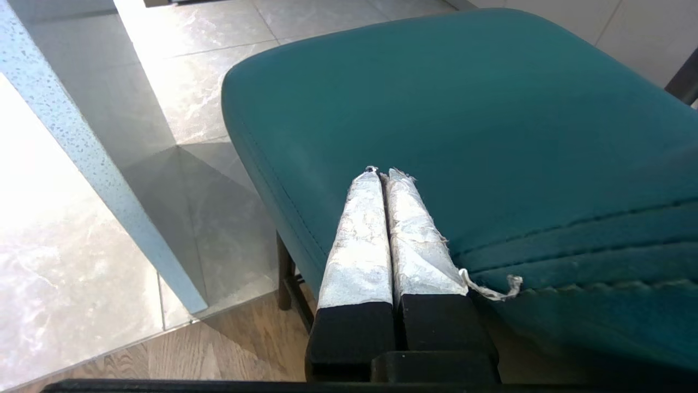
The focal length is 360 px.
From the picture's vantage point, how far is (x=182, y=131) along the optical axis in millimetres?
1185

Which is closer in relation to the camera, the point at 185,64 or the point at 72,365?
the point at 72,365

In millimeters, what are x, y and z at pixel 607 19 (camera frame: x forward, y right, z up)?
(1131, 822, 585)

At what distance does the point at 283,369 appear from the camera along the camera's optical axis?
72.9 centimetres

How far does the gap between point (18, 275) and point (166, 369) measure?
0.445m

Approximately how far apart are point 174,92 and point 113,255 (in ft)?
2.360

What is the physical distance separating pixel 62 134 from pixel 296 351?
574mm

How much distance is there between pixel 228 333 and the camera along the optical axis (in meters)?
0.767

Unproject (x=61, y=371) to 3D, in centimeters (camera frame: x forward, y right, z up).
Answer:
(69.1, -57.5, -33.7)

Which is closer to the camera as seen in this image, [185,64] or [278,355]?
[278,355]

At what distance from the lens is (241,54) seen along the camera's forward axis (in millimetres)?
1534

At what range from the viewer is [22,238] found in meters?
0.875

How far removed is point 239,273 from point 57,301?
396 millimetres

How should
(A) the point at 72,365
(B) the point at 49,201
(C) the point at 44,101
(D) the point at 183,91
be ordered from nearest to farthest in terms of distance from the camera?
(C) the point at 44,101
(A) the point at 72,365
(B) the point at 49,201
(D) the point at 183,91

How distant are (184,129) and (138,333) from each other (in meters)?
0.700

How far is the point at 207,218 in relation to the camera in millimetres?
960

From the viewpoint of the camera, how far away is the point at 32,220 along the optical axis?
35.86 inches

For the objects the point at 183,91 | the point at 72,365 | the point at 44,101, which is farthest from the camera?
the point at 183,91

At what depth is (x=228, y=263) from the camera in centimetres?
87.7

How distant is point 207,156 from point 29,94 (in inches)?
30.62

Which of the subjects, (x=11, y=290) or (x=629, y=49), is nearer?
(x=11, y=290)

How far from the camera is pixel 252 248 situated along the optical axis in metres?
0.910

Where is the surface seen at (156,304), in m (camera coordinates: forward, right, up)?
(0.795, -0.443, -0.233)
